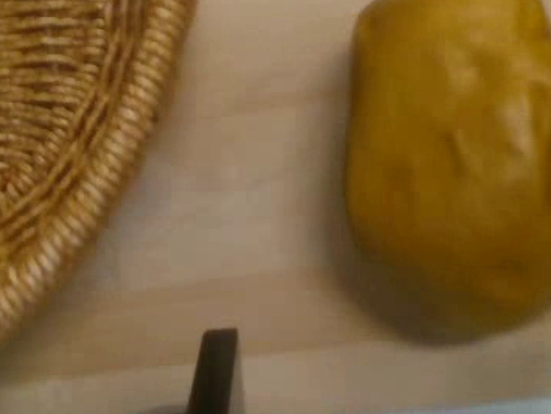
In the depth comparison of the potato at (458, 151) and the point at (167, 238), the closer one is the potato at (458, 151).
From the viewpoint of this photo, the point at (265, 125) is 27.8 cm away.
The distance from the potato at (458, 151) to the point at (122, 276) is 11.4 cm.
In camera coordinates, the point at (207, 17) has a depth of 28.2 cm.
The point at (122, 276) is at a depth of 28.4 cm.
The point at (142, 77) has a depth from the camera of 21.5 cm.
